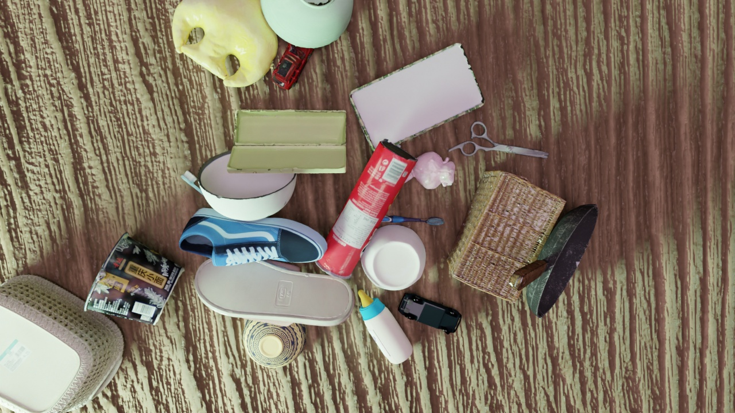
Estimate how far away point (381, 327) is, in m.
0.902
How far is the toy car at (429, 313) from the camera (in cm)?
93.5
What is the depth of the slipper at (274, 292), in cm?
89.1
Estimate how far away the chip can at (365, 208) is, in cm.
86.3
